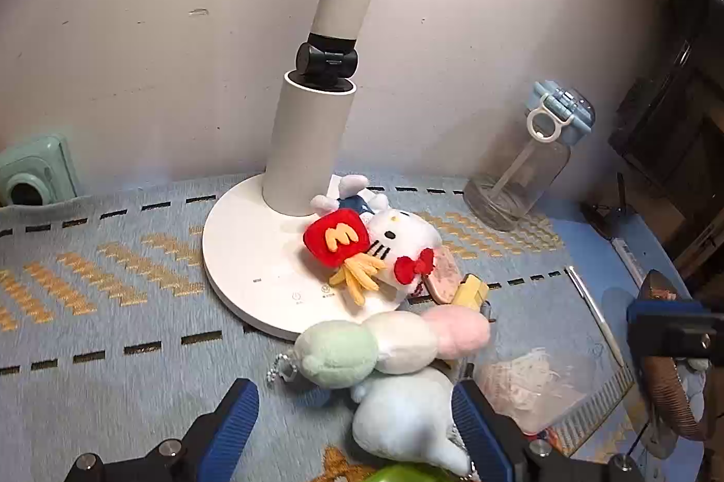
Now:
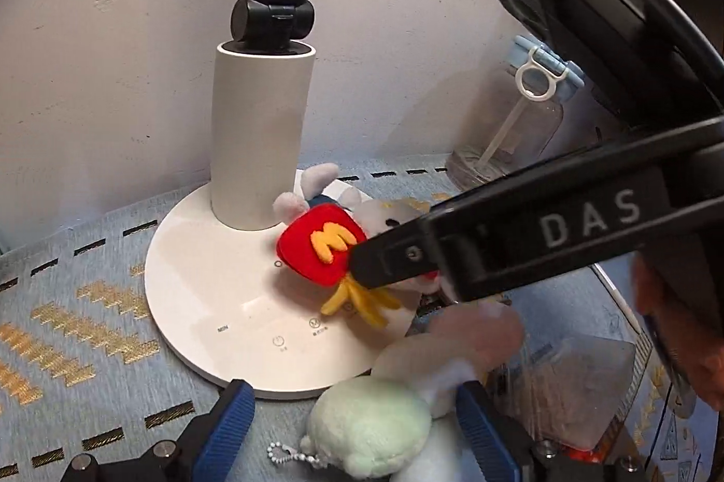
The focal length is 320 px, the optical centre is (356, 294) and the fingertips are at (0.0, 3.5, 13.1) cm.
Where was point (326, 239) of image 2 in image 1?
[335, 235]
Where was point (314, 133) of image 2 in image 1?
[353, 146]
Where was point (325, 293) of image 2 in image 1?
[330, 271]
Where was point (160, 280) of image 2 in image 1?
[215, 240]
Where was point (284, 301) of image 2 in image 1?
[306, 270]
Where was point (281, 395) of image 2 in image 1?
[290, 335]
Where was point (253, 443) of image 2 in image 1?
[260, 368]
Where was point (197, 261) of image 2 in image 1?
[245, 231]
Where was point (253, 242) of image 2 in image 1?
[291, 225]
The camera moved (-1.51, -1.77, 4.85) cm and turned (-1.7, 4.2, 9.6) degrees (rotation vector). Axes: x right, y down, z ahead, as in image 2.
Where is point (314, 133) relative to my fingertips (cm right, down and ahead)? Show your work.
In image 1: (353, 146)
Lens distortion: too large to triangulate
Depth by eye ~ 22.5 cm
Right of the camera ~ -3.3 cm
Down from the camera ~ -12.6 cm
Offset = (right, down, depth) - fingertips = (-3.3, -12.6, 22.5) - (0.0, 3.5, 13.1) = (-3.3, -16.1, 9.4) cm
Between the fingers? no
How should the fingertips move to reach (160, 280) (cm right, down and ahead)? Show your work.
In image 1: (215, 240)
Lens distortion: too large to triangulate
Depth by eye ~ 13.8 cm
Right of the camera ~ -9.8 cm
Down from the camera ~ -0.7 cm
Offset = (right, down, depth) - fingertips = (-9.8, -0.7, 13.8) - (0.0, 3.5, 13.1) = (-9.8, -4.2, 0.7) cm
Between the fingers? no
